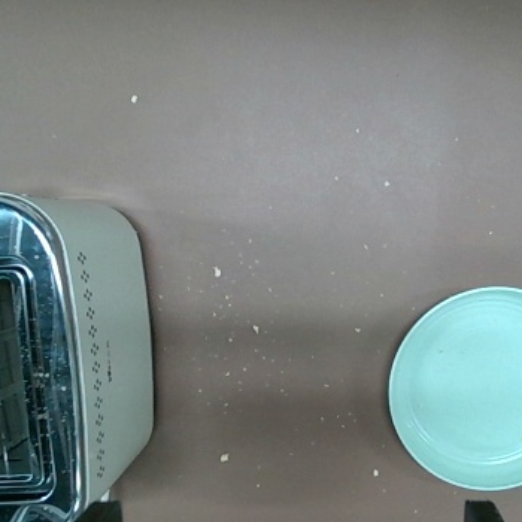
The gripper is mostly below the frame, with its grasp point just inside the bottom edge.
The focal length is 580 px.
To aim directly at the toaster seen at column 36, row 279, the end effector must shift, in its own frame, up.
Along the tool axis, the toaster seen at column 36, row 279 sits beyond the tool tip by 21 cm.
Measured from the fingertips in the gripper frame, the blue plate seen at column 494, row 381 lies 17 cm to the right, 6 cm down and 40 cm forward.
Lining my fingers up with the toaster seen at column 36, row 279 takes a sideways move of 18 cm to the left.
